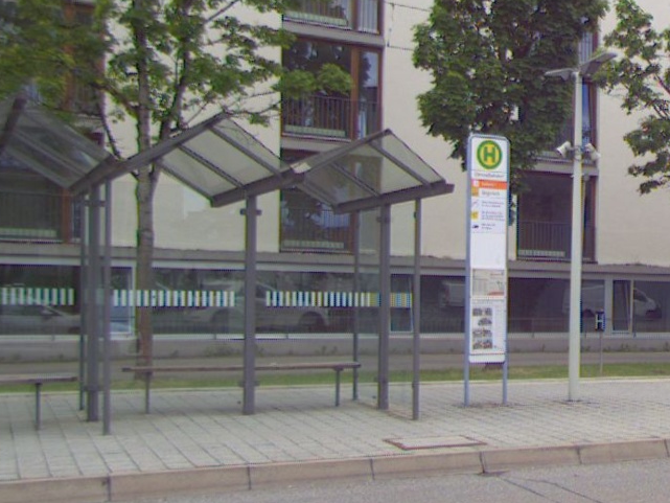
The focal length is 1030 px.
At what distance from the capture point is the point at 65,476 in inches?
316

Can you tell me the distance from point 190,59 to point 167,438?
33.5 feet

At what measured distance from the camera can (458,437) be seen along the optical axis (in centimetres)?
929

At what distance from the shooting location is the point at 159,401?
11.8 metres

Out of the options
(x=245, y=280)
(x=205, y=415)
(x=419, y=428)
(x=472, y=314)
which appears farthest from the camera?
(x=472, y=314)

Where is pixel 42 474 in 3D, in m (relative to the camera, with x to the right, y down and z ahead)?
(-2.00, 1.53, 7.95)

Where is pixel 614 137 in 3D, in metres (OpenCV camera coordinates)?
(8.01, -3.23, 29.10)

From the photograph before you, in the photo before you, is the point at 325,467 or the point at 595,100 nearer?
the point at 325,467

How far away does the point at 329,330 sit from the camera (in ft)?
82.6

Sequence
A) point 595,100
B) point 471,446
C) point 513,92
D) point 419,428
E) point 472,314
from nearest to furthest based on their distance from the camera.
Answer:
point 471,446 → point 419,428 → point 472,314 → point 513,92 → point 595,100

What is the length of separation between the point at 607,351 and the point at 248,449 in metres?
16.7

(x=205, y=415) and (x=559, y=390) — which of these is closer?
(x=205, y=415)

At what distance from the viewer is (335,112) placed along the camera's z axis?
2966 cm

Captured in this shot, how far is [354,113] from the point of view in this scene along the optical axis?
28.9 meters

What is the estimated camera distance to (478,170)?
12209mm

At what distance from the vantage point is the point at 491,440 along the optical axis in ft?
29.7

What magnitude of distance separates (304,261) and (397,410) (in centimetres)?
1408

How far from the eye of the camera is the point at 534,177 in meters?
31.3

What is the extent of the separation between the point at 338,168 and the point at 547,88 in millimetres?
9719

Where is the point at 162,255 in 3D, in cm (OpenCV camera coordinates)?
(-361, 11, 2419)

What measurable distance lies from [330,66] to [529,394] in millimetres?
8760

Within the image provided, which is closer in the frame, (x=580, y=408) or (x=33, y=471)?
(x=33, y=471)

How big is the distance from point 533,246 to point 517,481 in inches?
821
